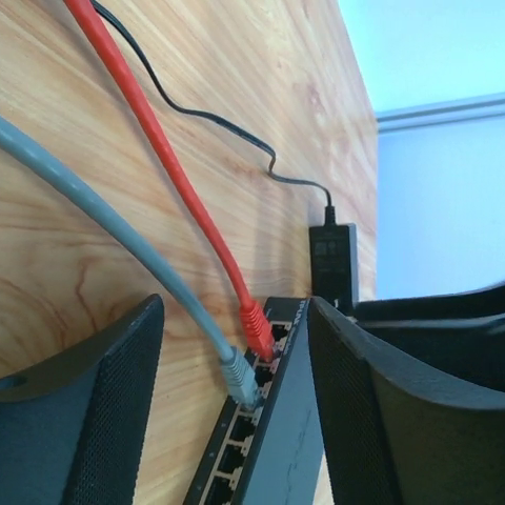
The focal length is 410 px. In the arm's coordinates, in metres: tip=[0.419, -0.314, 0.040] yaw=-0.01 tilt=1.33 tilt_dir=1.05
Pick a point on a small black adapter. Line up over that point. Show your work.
Small black adapter: at (331, 241)
Where the gripper would land: (195, 311)
Error right in the image ~ 0.182 m
Error up in the image ~ 0.058 m
Image right, in the arm's axes = (cos(yaw), sin(yaw)) = (cos(-0.01), sin(-0.01)) = (1.000, -0.010)
Image up, in the arm's axes = (-sin(yaw), cos(yaw)) = (0.010, 1.000)
Move = error right * image right + error up * image up = 0.182 * (1.000, -0.010) + 0.058 * (0.010, 1.000) = (0.183, 0.056) m
Target = tip + move = (0.419, -0.314) + (0.183, 0.056) = (0.602, -0.258) m
Length of the move = sqrt(0.183**2 + 0.056**2) = 0.191 m
Lined up already (within 0.02 m)? 0.191 >= 0.02, so no
